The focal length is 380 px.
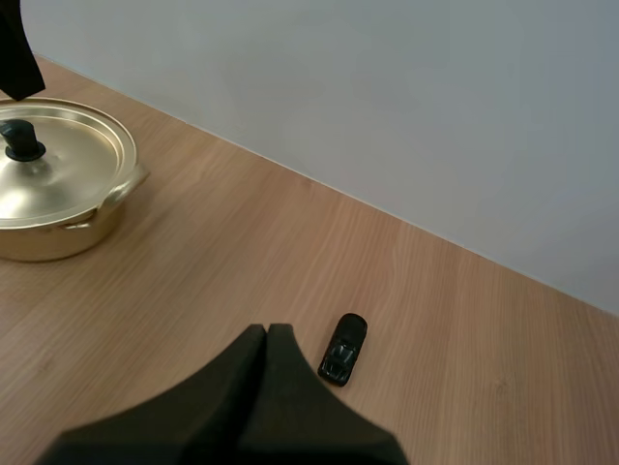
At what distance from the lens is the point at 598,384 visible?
389 millimetres

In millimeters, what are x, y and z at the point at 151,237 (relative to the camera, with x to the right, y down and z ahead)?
(-160, 2, 374)

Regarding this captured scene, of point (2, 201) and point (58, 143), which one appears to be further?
point (58, 143)

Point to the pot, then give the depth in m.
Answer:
(48, 189), 0.294 m

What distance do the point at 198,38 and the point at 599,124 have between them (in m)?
0.404

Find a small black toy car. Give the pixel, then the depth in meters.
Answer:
(342, 360), 0.322 meters

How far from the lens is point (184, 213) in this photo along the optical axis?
1.323 feet

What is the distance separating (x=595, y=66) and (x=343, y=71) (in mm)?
213

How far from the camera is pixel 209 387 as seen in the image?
0.072 m

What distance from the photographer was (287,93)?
0.416 metres

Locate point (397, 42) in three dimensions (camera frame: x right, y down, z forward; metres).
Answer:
(0.078, -0.177, 0.340)

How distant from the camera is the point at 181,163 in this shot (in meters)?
0.450

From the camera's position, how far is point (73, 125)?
347 mm

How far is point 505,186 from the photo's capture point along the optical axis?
396 mm

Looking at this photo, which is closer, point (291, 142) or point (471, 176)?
point (471, 176)

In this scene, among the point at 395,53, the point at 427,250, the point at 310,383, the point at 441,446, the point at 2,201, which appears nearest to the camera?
the point at 310,383

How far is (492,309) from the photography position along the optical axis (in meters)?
0.419

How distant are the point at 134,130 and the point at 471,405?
0.483 metres

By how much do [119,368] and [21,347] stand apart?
0.244 ft
